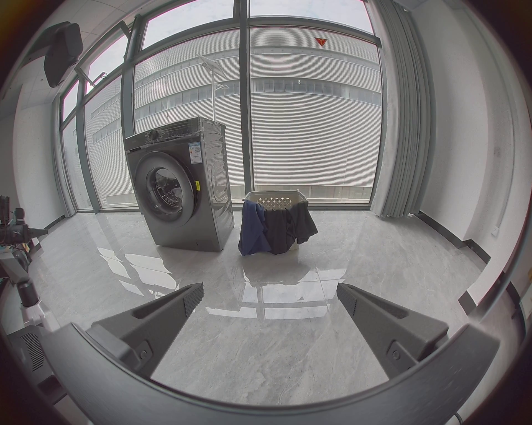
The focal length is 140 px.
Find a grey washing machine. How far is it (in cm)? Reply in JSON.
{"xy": [178, 161], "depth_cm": 64.6}
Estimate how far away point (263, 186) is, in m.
1.555
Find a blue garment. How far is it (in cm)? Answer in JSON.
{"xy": [252, 242], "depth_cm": 81.9}
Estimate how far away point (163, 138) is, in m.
0.619
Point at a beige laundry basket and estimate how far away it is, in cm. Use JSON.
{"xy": [272, 199], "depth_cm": 105.1}
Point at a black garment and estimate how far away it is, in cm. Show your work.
Position in the image: (302, 220)
Endpoints: (292, 225), (312, 218)
Span in pixels = sqrt((312 - 292)**2 + (225 - 218)**2) = 21 px
Physical span ~ 12.0 cm
Depth = focal length * physical span / span in pixels = 140 * 12.0 / 21 = 80.0 cm
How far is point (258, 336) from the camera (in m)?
0.474
